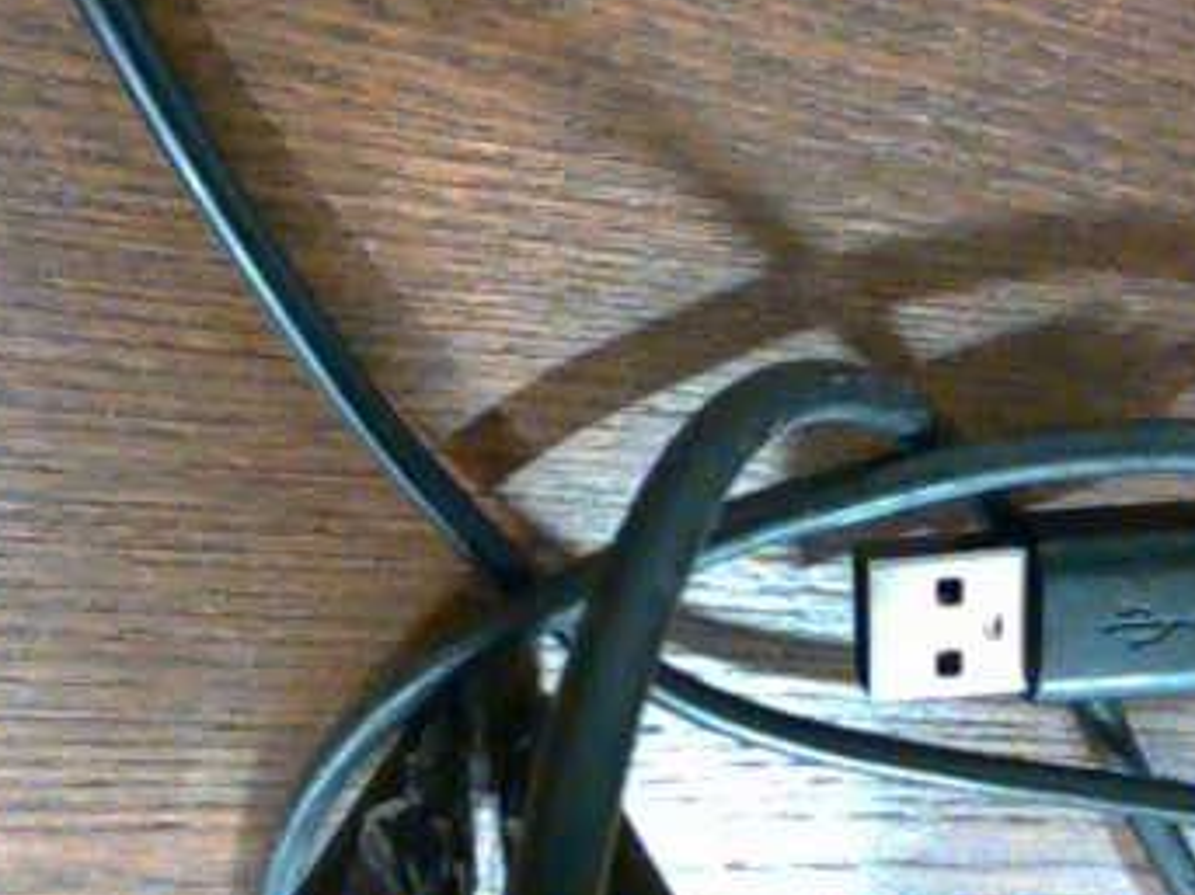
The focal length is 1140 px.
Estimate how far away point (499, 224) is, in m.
0.08
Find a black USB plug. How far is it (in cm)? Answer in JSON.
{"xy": [1130, 604], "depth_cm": 9.0}
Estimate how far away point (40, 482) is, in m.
0.08
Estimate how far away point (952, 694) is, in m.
0.09
